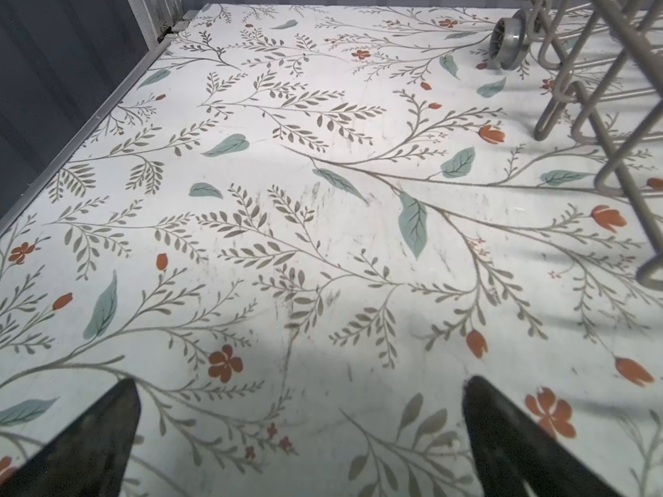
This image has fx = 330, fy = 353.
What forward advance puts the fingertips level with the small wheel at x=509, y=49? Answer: 18.4 centimeters
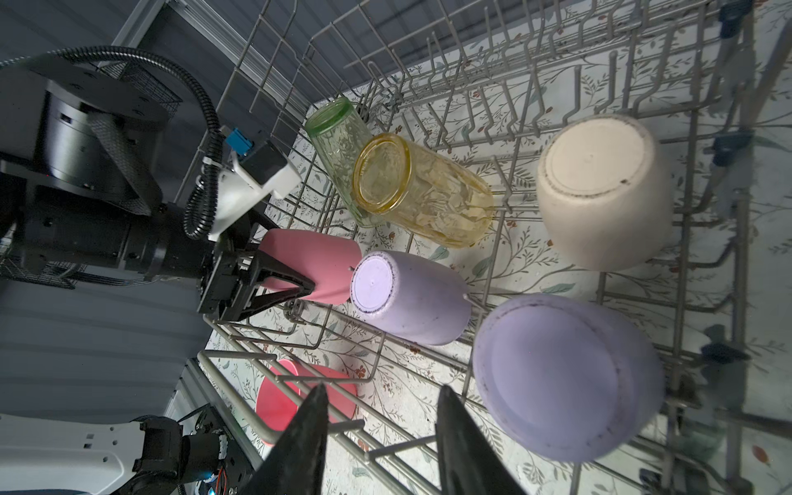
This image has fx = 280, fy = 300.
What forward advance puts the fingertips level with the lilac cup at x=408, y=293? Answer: 10.9 centimeters
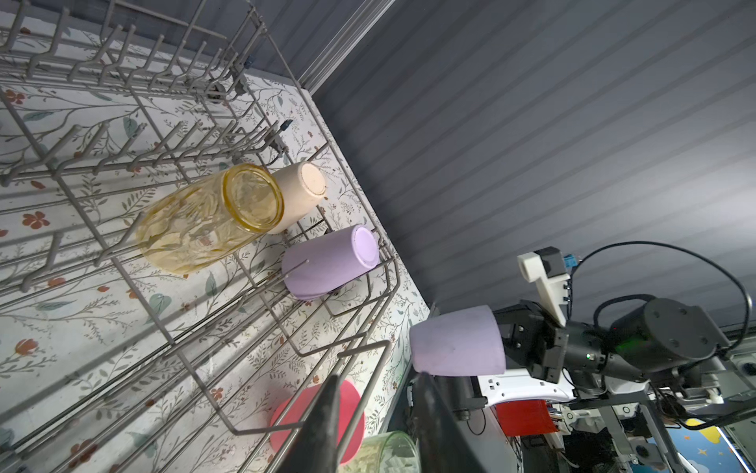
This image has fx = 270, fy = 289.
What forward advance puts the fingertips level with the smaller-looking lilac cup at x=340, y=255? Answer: 24.0 centimeters
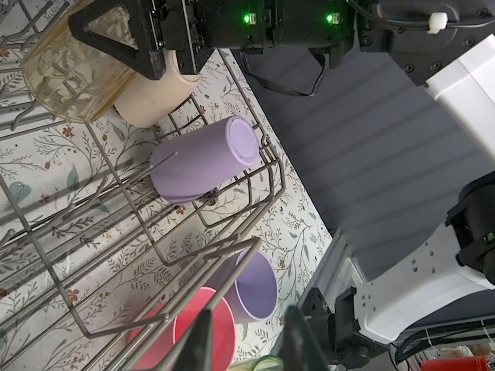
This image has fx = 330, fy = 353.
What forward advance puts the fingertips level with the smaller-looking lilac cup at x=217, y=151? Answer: 27.0 centimeters
